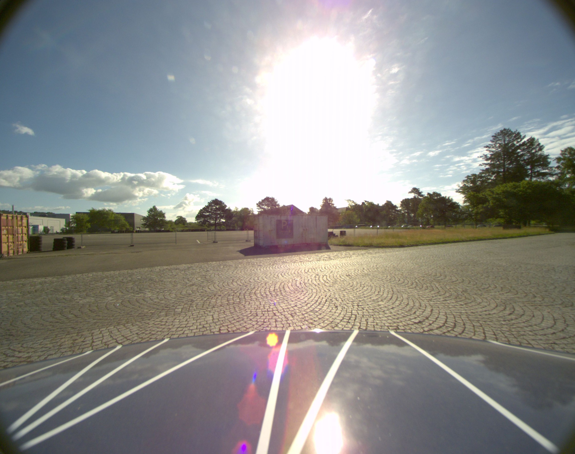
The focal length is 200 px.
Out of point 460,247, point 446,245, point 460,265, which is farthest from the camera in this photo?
point 446,245

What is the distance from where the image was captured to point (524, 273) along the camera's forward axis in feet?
22.8

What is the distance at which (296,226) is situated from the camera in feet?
54.4

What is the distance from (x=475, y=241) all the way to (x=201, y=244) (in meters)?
28.1

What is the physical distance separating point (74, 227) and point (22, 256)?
94448mm

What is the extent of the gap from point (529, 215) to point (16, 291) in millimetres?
69643

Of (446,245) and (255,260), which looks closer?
(255,260)

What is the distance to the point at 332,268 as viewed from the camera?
847 cm

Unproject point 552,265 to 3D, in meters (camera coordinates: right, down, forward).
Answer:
(10.81, 1.50, 8.28)

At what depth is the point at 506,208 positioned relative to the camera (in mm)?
44252

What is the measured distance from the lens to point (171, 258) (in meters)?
11.6

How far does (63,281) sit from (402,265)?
12.9m

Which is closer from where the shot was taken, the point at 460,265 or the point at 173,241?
the point at 460,265

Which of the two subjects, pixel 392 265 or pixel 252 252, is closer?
pixel 392 265

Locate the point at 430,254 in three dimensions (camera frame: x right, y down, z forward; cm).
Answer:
(812, 145, 1154)

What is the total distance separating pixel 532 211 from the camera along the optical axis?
42.3 metres

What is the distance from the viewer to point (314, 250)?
1449 cm

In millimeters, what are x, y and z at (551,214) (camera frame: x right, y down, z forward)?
(54361, -3124, 41771)

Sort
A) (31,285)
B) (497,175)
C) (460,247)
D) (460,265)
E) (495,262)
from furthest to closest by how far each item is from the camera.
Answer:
(497,175) → (460,247) → (495,262) → (460,265) → (31,285)

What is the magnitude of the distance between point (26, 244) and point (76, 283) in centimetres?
1255

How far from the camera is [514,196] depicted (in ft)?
146

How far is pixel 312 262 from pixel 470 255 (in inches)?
360

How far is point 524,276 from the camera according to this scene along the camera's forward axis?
645cm
